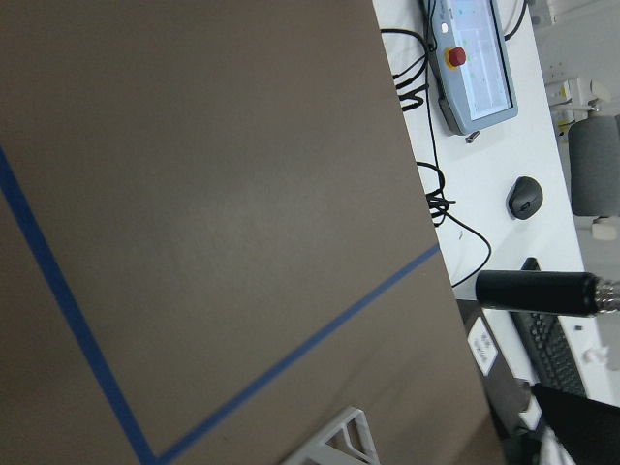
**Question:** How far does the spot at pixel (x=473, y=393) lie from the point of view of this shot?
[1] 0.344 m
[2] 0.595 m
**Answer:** [2] 0.595 m

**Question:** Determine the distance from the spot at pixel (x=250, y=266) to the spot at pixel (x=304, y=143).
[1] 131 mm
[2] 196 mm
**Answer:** [1] 131 mm

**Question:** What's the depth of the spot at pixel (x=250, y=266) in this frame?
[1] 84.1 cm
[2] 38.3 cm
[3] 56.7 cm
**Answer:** [2] 38.3 cm

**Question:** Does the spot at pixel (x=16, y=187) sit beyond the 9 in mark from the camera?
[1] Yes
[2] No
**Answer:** [1] Yes

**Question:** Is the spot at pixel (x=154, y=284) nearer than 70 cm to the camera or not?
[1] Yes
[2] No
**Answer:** [1] Yes

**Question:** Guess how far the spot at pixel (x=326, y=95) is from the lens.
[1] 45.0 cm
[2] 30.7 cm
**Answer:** [1] 45.0 cm

